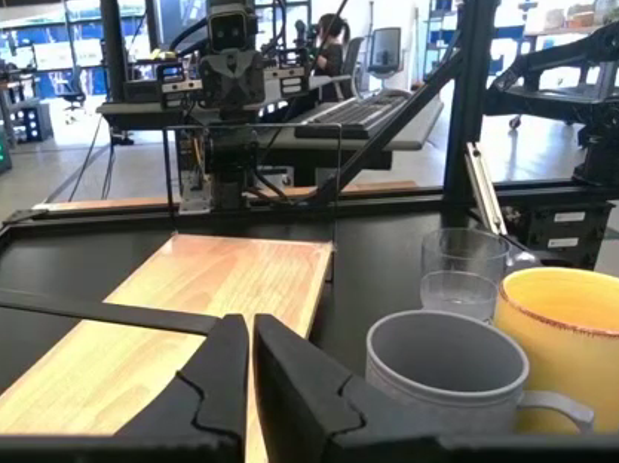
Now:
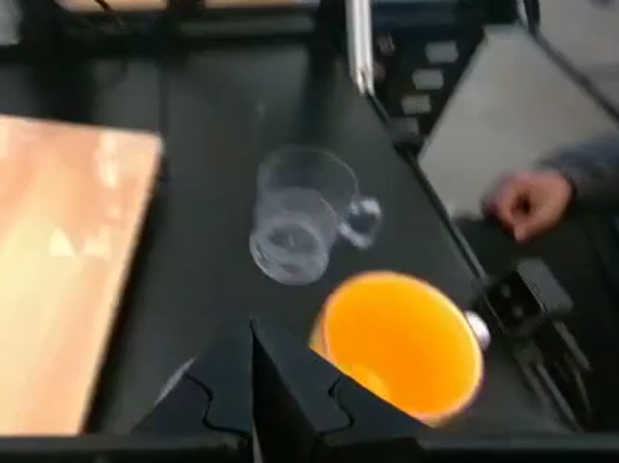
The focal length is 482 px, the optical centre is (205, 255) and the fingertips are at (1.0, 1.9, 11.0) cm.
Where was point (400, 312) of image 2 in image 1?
[569, 297]
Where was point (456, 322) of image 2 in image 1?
out of view
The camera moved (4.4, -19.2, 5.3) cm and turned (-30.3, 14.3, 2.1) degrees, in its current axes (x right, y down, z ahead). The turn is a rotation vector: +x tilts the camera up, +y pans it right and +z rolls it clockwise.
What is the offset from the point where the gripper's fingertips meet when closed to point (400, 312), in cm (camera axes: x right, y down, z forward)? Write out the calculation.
Match in image 1: (569, 297)
Lens distortion: small
Corrected for the turn = (569, 297) rotated by (30.3, -14.3, -2.1) degrees = (428, 28)
Shift in y = 28 - 312 = -284 px
Pixels from centre = 28 - 255 = -227 px
Depth = (focal length * move down - pixels from centre * move ahead) / shift = (482 * (-19.2) - (-227) * 5.3) / (-284) = (-9254.4 - (-1203.1)) / (-284) = -8051.3 / (-284) = 28.3 cm
Right of the camera = (x - centre x) * depth / focal length = (400 - 205) * 28.3 / 482 = 11.4 cm
Down from the camera = (y - centre y) * depth / focal length = (312 - 255) * 28.3 / 482 = 3.3 cm
From the fingertips = (right, down, depth) - fingertips = (11.4, 3.3, 28.3) - (1.0, 1.9, 11.0) = (10.4, 1.4, 17.3) cm
Between the fingers? no
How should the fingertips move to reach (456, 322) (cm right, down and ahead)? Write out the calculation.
Match in image 1: out of view, so can't triangulate
Depth by eye ≈ 26.8 cm
Right of the camera ≈ 14.1 cm
Down from the camera ≈ 3.8 cm
From the fingertips = (right, down, depth) - fingertips = (14.1, 3.8, 26.8) - (1.0, 1.9, 11.0) = (13.1, 1.9, 15.8) cm
Between the fingers? no
